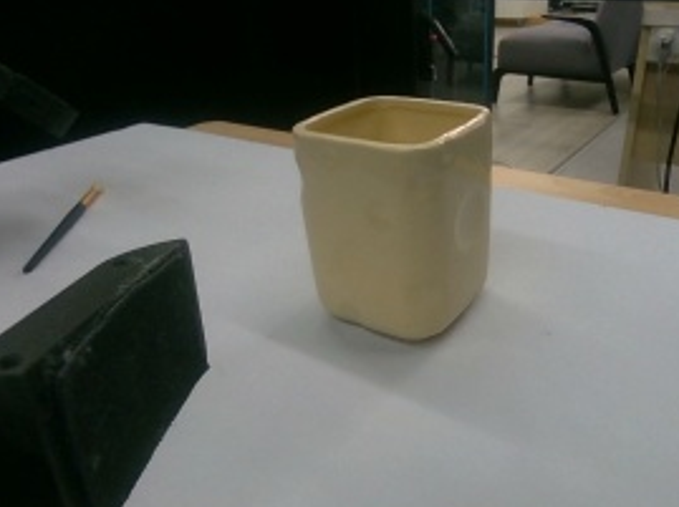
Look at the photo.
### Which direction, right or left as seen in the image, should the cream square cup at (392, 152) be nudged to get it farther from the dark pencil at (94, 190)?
right

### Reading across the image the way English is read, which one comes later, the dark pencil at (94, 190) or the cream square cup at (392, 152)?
the cream square cup

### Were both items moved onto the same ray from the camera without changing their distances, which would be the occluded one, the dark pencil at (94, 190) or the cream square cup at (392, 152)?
the dark pencil

